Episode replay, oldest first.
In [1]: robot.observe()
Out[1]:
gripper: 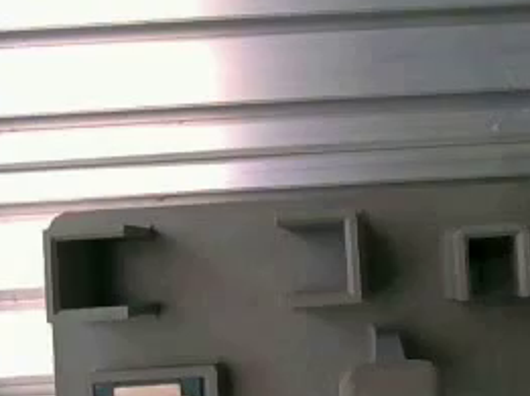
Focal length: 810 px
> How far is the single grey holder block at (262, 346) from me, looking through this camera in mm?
363 mm.
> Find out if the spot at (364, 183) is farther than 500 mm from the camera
Nope.
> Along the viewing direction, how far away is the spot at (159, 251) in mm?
374 mm.
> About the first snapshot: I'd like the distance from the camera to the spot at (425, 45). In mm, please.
369 mm.
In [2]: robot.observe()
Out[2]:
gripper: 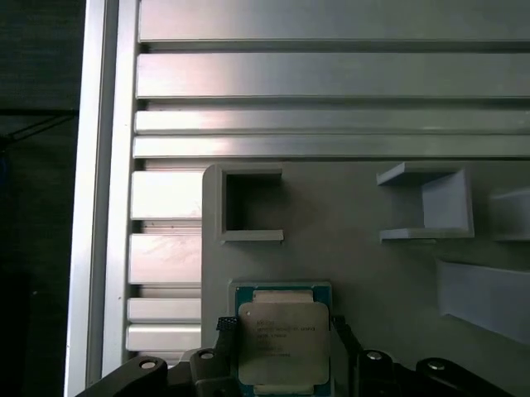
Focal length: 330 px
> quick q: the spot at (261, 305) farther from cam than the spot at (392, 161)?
Nope.
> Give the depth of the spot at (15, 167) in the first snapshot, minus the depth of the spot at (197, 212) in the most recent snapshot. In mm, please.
186 mm.
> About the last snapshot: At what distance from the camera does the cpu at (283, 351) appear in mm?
152 mm.
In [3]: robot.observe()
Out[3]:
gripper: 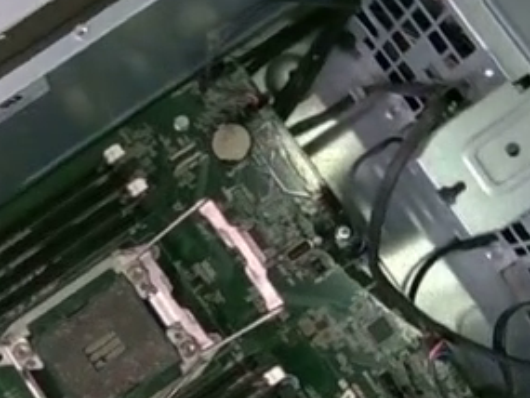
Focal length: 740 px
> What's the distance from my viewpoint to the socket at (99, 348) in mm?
360 mm.
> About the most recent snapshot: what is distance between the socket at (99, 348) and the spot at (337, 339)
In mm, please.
122 mm.
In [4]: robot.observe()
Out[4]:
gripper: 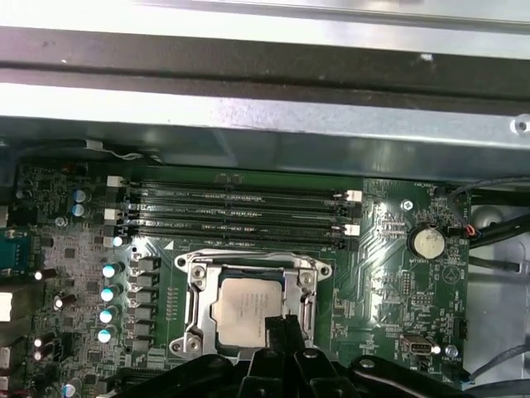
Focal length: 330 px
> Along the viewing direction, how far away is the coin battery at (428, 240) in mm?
212 mm.
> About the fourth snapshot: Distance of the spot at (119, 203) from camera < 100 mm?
Nope.
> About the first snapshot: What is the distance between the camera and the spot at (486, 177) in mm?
361 mm.
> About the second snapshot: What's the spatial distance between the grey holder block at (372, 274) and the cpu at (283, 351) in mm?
76 mm.
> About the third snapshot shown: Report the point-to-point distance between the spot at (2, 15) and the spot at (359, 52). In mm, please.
199 mm.
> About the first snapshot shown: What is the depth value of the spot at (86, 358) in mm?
374 mm.
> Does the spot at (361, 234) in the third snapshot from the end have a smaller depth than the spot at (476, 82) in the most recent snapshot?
Nope.
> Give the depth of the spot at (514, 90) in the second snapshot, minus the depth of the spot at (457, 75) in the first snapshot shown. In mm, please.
-151 mm.
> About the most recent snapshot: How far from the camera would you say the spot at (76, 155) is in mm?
196 mm.
